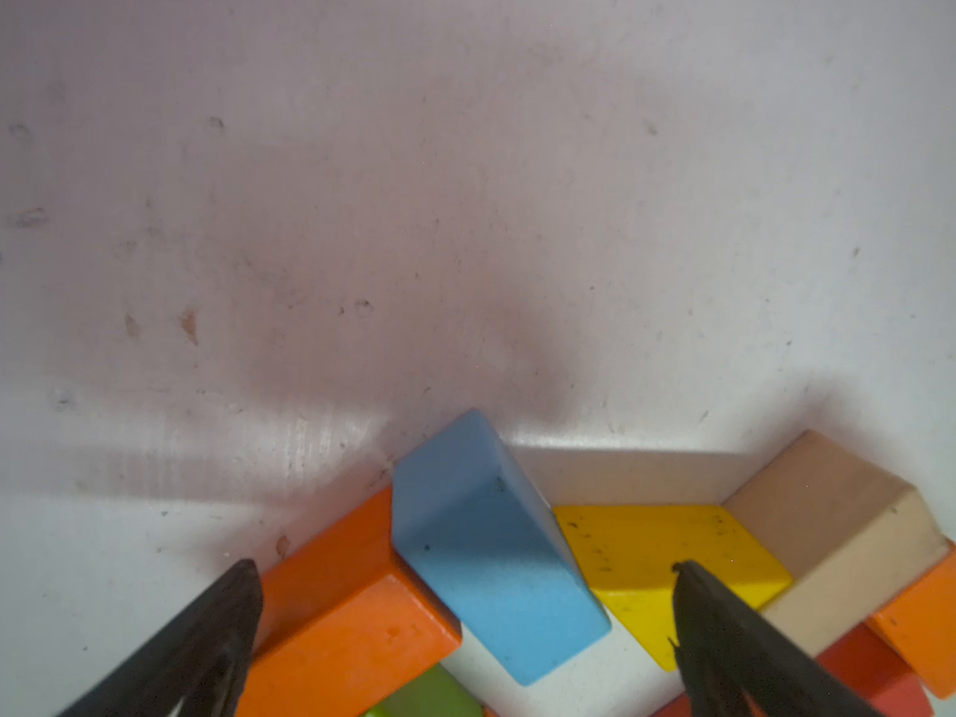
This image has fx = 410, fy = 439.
Distance from the claw tips to the orange brick at (x=354, y=629) is estimated at 2.6 cm.
